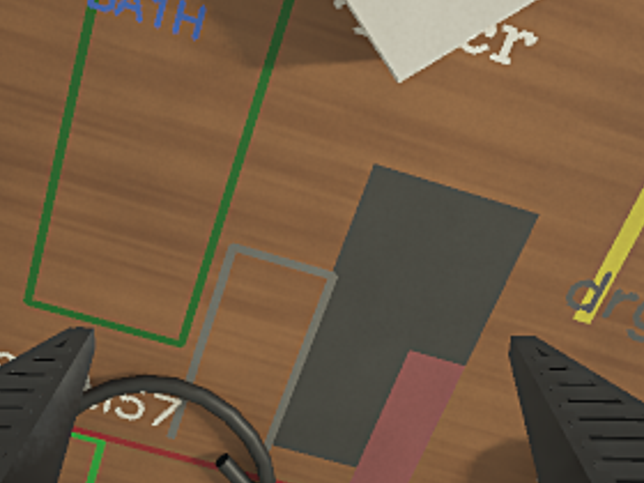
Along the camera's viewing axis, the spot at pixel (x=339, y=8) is 230 mm out.
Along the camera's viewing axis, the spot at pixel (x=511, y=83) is 241 mm out.
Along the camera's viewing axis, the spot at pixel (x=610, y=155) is 251 mm out.
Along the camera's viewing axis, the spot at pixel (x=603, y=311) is 278 mm out.
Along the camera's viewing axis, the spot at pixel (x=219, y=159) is 253 mm out.
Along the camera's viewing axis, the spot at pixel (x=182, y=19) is 232 mm out.
